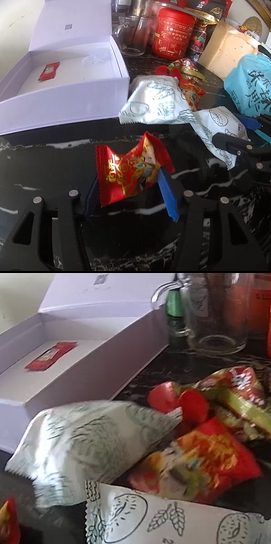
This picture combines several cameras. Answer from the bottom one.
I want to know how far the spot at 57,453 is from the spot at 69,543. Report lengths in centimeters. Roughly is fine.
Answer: 6 cm
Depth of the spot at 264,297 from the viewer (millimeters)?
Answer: 315 mm
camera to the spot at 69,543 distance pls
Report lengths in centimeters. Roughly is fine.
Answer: 15 cm
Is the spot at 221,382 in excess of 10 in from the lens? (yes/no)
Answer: no
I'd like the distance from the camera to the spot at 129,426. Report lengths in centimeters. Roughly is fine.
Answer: 16 cm
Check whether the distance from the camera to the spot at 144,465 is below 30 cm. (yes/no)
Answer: yes
